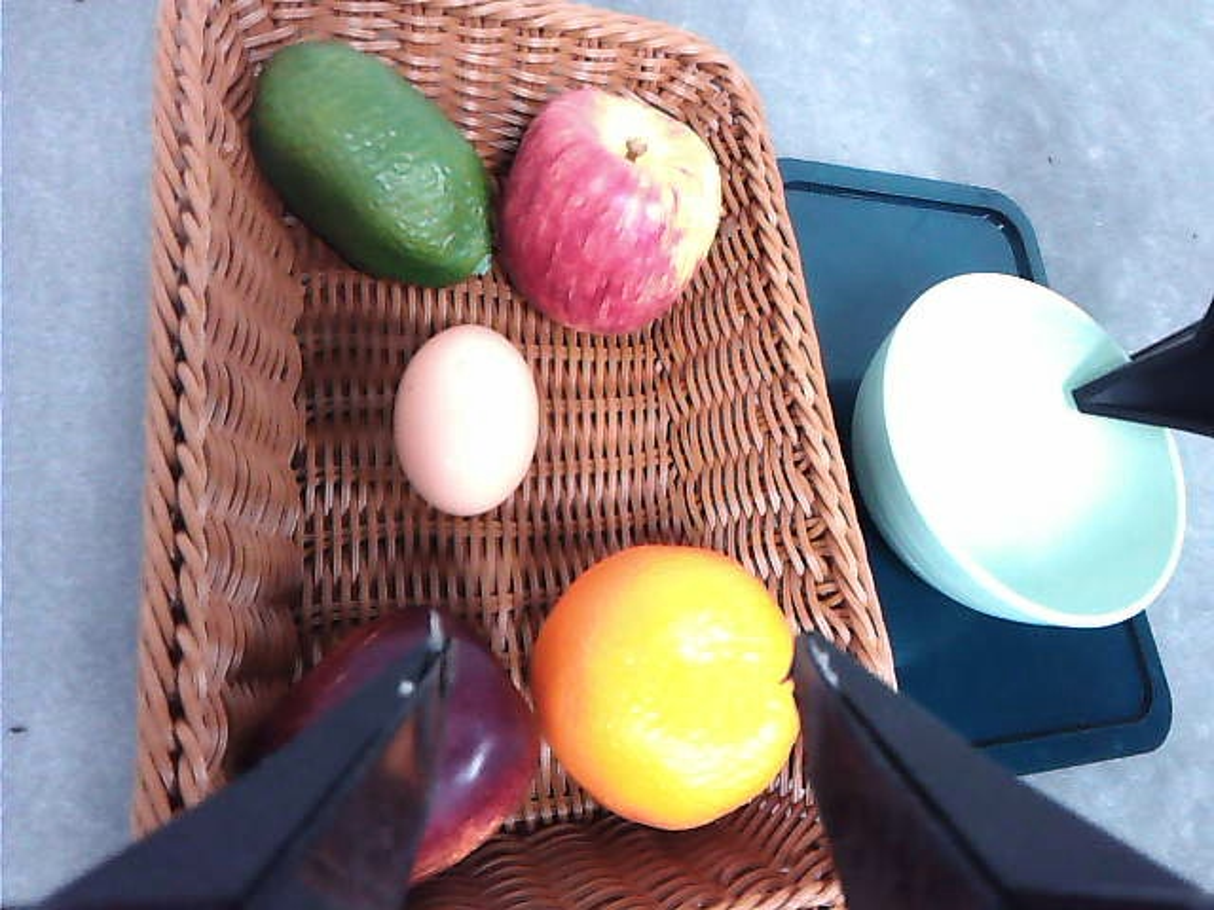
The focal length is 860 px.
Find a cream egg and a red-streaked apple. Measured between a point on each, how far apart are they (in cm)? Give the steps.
Cream egg: pixel (469, 419), depth ~ 25.0 cm
Red-streaked apple: pixel (607, 211), depth ~ 25.8 cm
Gap across the image ~ 7.5 cm
Depth gap = 25.8 - 25.0 = 0.8 cm
Distance = sqrt(gap across the image**2 + depth gap**2) = sqrt(7.5**2 + 0.8**2) = 7.5 cm
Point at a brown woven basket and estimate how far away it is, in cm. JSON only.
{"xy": [230, 476], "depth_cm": 22.0}
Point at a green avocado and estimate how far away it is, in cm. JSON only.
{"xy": [374, 165], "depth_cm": 25.4}
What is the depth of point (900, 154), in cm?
43.9
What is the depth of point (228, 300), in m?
0.23
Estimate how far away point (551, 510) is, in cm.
29.4
